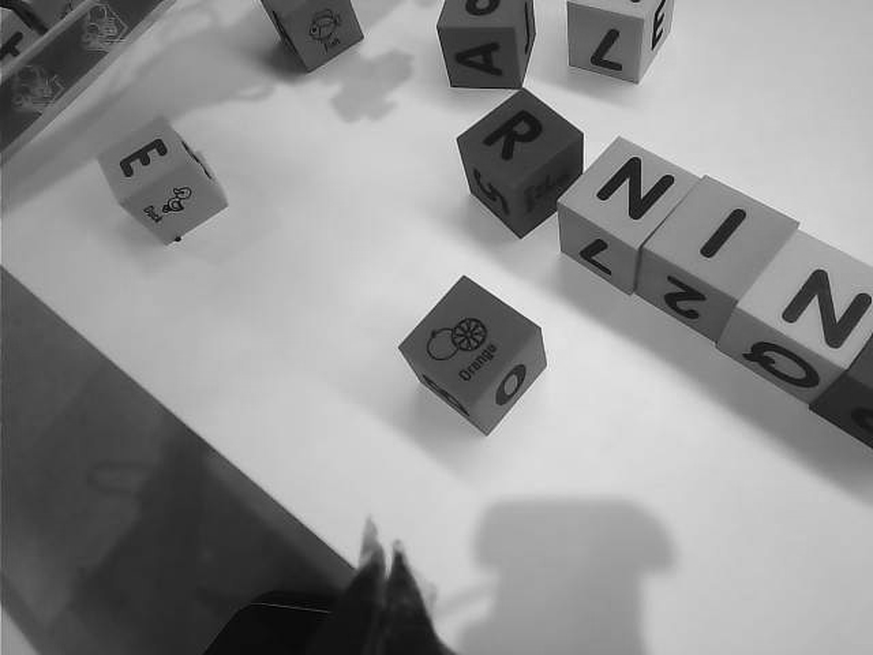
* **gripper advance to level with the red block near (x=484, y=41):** 37.6 cm
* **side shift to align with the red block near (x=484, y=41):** right by 2.7 cm
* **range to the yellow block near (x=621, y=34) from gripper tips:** 38.1 cm
